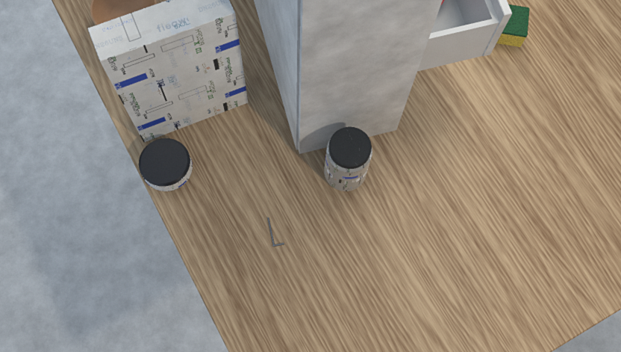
1. For this image, determine the depth of the spot at pixel <218, 253>. (in centimeters) A rough figure will do. Don't use digits.
one hundred fourteen centimetres
2. 250 centimetres — is the can at pixel <165, 164> closer than that to the camera?
yes
3. Would you say the jar at pixel <347, 158> lies more than 69 centimetres from where the camera is?
yes
4. how far away is the spot at pixel <265, 16> from the can at pixel <165, 164>
(in centimeters) A rough figure will do. Don't use digits.
thirty centimetres
5. I want to know how far the spot at pixel <143, 84> is from the camera. (in centimeters) A rough figure will do. Don't use digits.
one hundred three centimetres
6. In this picture, how far from the camera is the box at pixel <174, 62>? (in centimeters) A rough figure will do. Don't use digits.
one hundred one centimetres
7. What's the camera's distance to the spot at pixel <45, 310>? (in centimeters) A rough figure will do. Don't use digits.
two hundred two centimetres
8. Distance of the spot at pixel <405, 322> from the lens? (in centimeters) A rough figure will do. Don't use digits.
one hundred eleven centimetres
